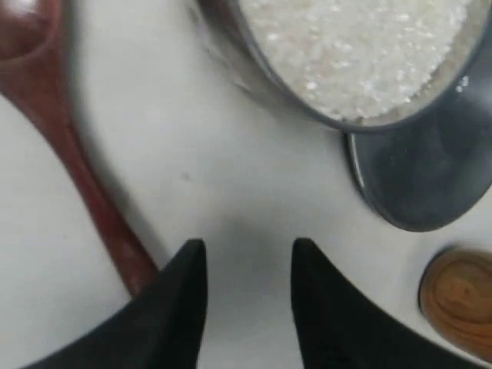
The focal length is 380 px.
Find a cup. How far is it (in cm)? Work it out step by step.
Location: (459, 300)
Edges: (455, 247), (455, 345)
Apparent size = 345 − 247 = 98 px
Physical size ≈ 6.9 cm
Distance = focal length × physical size ÷ apparent size = 380 × 6.9 ÷ 98 = 26.8 cm
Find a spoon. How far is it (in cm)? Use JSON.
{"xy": [73, 147], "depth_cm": 12.7}
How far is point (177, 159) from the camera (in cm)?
15.6
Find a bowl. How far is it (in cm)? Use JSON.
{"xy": [254, 64], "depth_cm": 9.7}
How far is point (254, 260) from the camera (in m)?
0.19
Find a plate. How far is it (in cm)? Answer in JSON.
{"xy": [430, 177], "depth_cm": 26.6}
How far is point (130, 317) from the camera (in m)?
0.07
